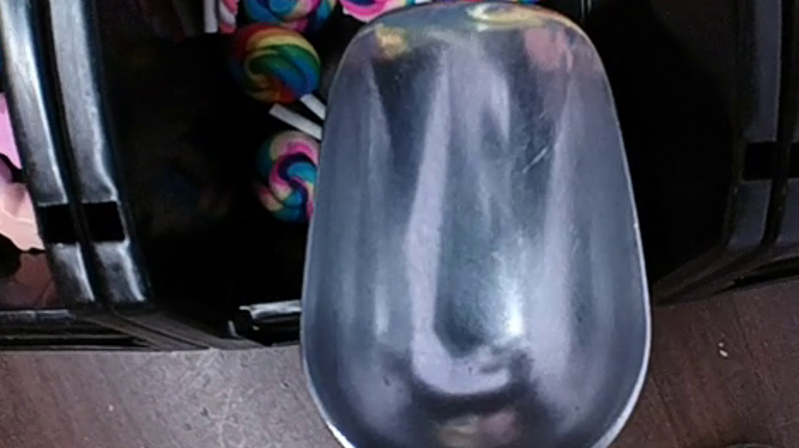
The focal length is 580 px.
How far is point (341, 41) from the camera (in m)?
0.141
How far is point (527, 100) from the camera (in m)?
0.111
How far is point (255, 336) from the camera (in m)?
0.129
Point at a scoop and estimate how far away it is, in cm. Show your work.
Position in the image: (478, 313)
Edge pixels: (303, 311), (647, 311)
Apparent span = 647 - 303 = 344 px
True span ≈ 5.8 cm
Distance from the camera = focal length × true span / apparent span = 580 × 5.8 / 344 = 9.8 cm
